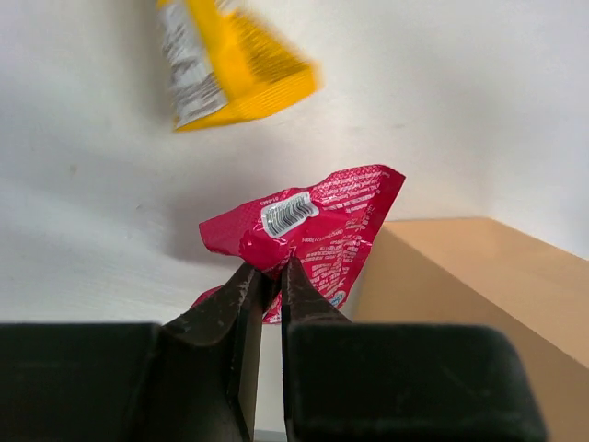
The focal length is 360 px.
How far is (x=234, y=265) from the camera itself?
217 millimetres

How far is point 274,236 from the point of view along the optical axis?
13.2 centimetres

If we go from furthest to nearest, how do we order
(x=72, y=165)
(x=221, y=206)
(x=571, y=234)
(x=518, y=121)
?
(x=571, y=234) > (x=518, y=121) > (x=221, y=206) > (x=72, y=165)

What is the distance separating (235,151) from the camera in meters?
0.190

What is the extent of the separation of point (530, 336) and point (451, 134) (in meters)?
0.142

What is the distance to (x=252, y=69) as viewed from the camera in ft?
0.451

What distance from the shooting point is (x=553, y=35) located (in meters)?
0.238

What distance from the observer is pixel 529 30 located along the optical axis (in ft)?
0.753

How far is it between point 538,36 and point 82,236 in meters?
0.301

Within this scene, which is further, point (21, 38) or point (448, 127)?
point (448, 127)

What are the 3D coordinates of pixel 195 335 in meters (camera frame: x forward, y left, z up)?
(0.071, 0.018, -0.022)

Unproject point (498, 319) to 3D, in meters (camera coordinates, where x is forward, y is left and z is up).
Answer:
(0.156, -0.092, -0.041)

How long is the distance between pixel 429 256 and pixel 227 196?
4.53 inches

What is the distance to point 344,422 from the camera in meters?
0.029

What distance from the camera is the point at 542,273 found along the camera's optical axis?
0.638 feet

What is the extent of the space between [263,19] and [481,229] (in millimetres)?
198

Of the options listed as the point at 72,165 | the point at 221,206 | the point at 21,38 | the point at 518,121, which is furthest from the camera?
the point at 518,121

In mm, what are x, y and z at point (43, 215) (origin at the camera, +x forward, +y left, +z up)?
(168, 115, 4)

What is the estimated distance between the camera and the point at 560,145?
284 mm

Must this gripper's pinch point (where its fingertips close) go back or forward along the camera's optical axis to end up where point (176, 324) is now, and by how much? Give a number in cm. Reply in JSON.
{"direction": "back", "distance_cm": 7.1}

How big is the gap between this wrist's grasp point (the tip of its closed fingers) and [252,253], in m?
0.023

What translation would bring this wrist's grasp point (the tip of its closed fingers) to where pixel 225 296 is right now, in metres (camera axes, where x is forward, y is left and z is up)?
(-0.050, 0.012, -0.003)

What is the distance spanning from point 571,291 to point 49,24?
0.264m

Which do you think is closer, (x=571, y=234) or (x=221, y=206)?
(x=221, y=206)

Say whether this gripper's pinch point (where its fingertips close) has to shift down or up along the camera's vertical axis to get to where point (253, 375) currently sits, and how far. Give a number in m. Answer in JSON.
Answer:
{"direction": "down", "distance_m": 0.022}

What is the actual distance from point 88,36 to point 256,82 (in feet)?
0.241

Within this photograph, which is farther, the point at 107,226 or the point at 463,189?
the point at 463,189
